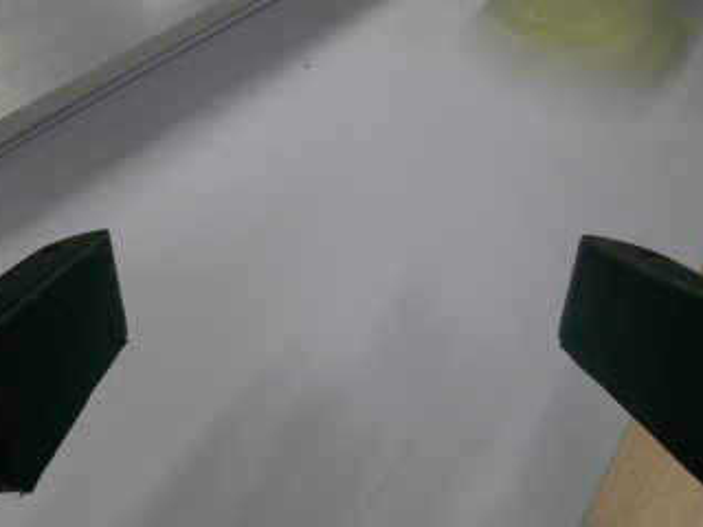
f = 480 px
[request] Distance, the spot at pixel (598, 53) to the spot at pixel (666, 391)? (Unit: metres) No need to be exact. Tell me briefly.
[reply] distance from the spot at pixel (598, 53) to the spot at pixel (666, 391) is roughly 0.23m
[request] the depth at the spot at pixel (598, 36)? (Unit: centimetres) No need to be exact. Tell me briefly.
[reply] In this image, the depth of the spot at pixel (598, 36) is roughly 26cm.
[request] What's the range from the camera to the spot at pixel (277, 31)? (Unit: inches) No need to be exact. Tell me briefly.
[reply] The estimated depth of the spot at pixel (277, 31) from the camera is 10in.
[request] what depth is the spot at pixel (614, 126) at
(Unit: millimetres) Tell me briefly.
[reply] From the lens, the spot at pixel (614, 126) is about 220mm away.
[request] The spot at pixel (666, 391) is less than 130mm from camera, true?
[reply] Yes.
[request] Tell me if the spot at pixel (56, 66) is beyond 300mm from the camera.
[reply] No.
